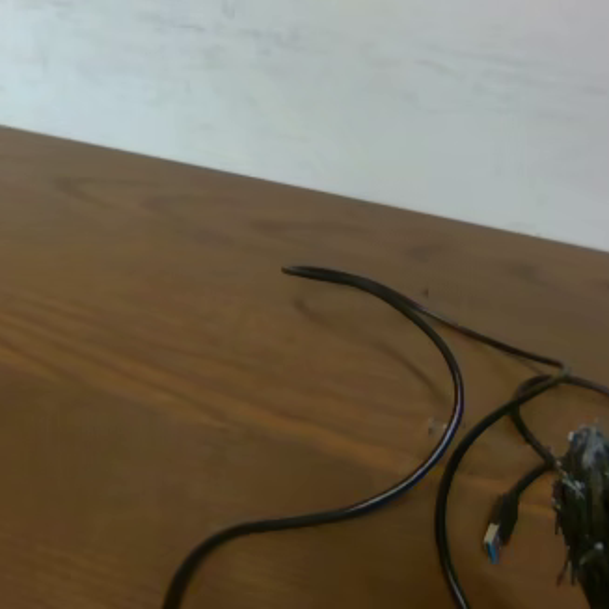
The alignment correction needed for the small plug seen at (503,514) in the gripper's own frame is 13cm to the right and 16cm down.
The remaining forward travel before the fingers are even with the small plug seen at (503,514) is 15cm.
